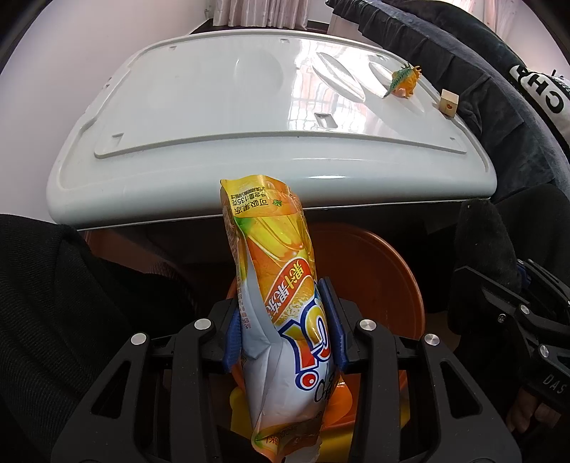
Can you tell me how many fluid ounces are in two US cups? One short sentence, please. Two US cups hold 16 US fluid ounces.
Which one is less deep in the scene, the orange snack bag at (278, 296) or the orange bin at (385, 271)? orange snack bag
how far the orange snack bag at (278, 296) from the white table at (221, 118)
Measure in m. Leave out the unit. 0.187
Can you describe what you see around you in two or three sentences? I'm looking at a glossy white table with a small tan cube and a small orange and green item near its far right side. In front of the table, an orange and white packet is between my gripper's black fingers, above a round reddish-brown container. Dark fabric is on both sides, and light-coloured walls are in the background.
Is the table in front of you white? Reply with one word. Yes
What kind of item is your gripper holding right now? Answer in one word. Packet
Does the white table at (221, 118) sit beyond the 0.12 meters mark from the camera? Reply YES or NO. YES
